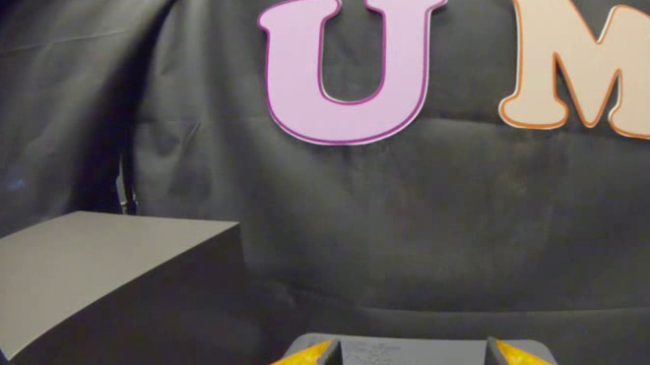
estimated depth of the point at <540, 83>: 360 millimeters.
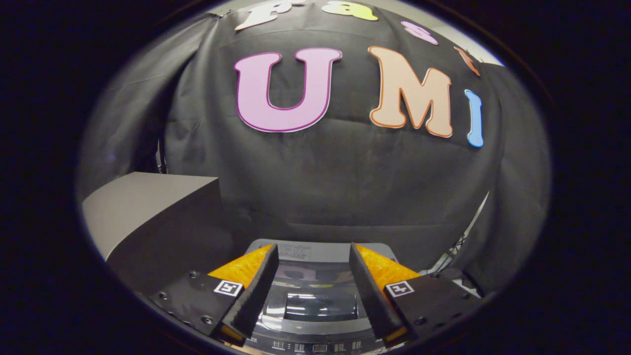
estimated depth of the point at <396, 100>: 333 millimeters.
